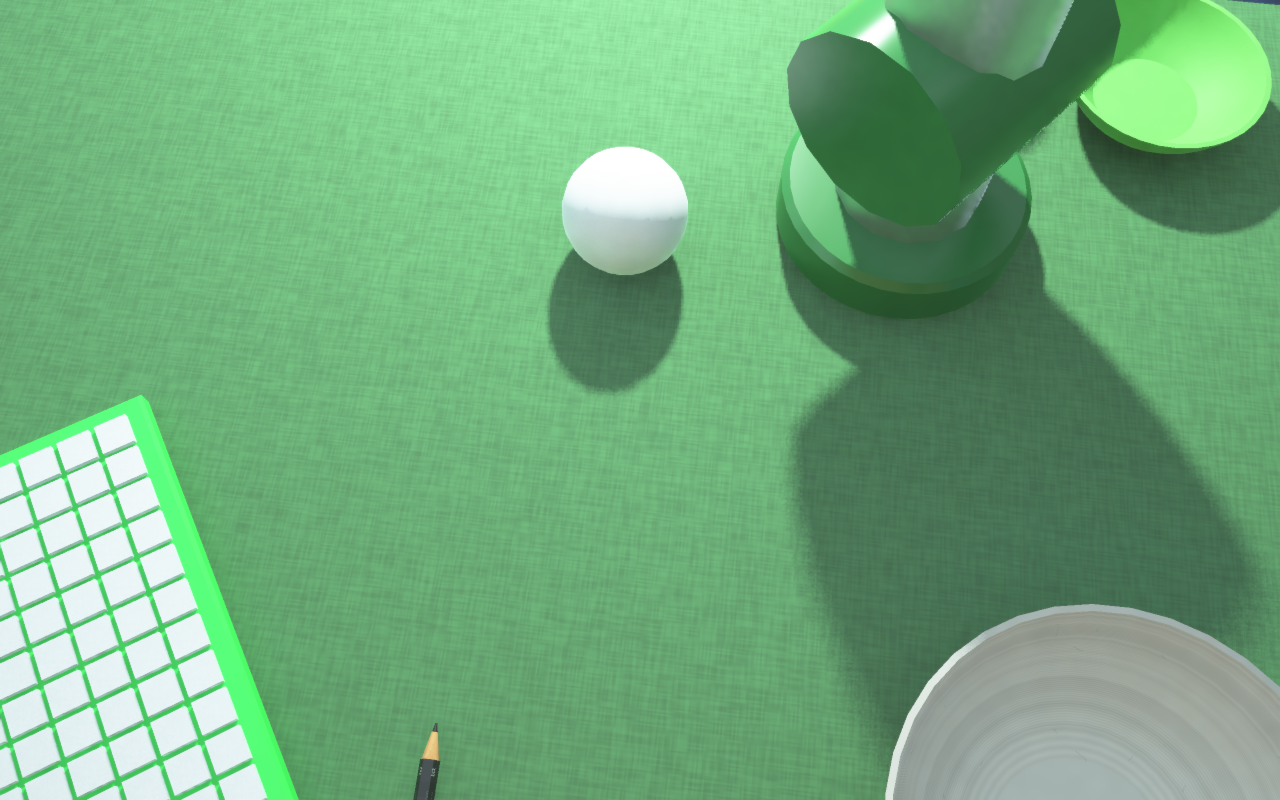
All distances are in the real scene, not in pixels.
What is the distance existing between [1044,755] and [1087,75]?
0.309 m

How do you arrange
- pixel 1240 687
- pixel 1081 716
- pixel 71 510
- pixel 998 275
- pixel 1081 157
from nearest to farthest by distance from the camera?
pixel 1240 687 < pixel 1081 716 < pixel 71 510 < pixel 998 275 < pixel 1081 157

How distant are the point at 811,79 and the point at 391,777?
37.1 cm

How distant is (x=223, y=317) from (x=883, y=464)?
0.358 metres

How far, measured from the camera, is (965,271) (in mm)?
599

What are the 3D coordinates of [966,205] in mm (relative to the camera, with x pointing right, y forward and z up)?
(164, 586, 98)

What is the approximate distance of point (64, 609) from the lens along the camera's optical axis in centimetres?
54.6

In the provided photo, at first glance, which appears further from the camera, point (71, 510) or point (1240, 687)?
point (71, 510)

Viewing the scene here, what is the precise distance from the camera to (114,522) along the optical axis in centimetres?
56.0

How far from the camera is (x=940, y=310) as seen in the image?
2.027ft

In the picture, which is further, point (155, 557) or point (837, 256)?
point (837, 256)

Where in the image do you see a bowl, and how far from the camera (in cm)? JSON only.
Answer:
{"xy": [1179, 78], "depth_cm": 68.9}

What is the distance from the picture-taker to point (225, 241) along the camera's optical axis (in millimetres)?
645

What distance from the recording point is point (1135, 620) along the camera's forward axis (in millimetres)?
502

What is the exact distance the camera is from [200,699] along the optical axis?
1.726 ft

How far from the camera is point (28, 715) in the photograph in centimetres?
52.3

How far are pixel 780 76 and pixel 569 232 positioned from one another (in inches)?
7.25

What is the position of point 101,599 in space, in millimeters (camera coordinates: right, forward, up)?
(-252, 545, -93)
